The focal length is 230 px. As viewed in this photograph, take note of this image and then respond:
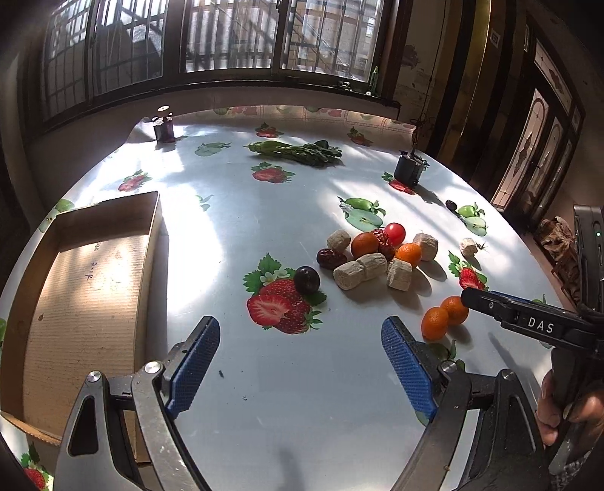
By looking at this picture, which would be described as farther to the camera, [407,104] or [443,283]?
[407,104]

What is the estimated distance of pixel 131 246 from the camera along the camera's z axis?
0.759 ft

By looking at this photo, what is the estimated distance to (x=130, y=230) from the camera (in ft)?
0.814

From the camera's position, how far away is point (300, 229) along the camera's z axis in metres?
0.293

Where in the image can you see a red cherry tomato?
(395, 233)

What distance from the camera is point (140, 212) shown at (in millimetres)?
257

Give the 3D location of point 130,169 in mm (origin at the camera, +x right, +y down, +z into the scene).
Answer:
(-370, -185, 379)

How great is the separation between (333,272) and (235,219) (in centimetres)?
14.5

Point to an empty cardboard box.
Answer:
(87, 272)

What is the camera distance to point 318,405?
0.150m

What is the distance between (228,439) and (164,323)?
0.115 meters

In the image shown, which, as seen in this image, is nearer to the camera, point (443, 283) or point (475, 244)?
point (443, 283)

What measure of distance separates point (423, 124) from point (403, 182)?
1214 millimetres

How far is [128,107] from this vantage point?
0.846m

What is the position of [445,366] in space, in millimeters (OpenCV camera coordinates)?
(53, 42, 66)

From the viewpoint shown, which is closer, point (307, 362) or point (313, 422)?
point (313, 422)

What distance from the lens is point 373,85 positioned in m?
1.102

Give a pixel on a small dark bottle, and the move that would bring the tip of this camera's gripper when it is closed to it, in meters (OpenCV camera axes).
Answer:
(162,126), offset (-0.374, -0.382, 0.345)

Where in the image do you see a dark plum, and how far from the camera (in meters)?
(307, 279), 0.215 meters

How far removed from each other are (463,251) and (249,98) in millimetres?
1226

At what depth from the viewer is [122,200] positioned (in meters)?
0.241
